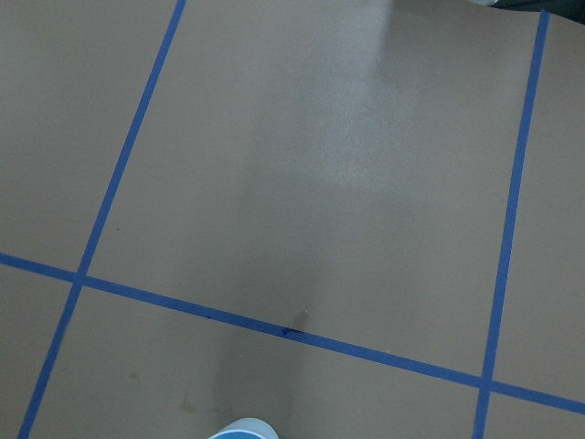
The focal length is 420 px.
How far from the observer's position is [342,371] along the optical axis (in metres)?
0.393

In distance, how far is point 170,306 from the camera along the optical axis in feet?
1.340

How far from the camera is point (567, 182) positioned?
0.427 meters

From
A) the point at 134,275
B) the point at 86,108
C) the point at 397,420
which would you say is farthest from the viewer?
the point at 86,108

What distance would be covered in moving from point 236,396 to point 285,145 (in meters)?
0.250

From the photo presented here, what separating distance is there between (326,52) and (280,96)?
0.073 m

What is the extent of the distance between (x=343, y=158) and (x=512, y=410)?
0.932 feet

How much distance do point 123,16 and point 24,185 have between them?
21.7 centimetres

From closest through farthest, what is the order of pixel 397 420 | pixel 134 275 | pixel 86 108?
pixel 397 420 → pixel 134 275 → pixel 86 108

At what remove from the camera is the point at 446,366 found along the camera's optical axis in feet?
1.287

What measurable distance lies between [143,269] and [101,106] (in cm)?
18.5

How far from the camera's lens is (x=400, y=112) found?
1.466 ft

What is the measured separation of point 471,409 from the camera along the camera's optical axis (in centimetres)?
38.4

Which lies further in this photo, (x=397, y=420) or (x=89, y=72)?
(x=89, y=72)

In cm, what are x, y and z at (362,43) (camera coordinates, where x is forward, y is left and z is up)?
(46.5, -7.7, 19.2)

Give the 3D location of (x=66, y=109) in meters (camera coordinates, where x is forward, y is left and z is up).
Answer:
(0.455, 0.245, 0.117)

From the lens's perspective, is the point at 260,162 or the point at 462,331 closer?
the point at 462,331

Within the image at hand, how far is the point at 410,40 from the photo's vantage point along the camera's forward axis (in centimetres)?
46.4

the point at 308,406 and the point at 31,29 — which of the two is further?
the point at 31,29

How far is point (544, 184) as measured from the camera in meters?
0.427

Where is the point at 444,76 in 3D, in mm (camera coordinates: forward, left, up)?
(454, -164, 153)

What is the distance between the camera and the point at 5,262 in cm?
42.1

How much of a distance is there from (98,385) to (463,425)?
33.9 cm
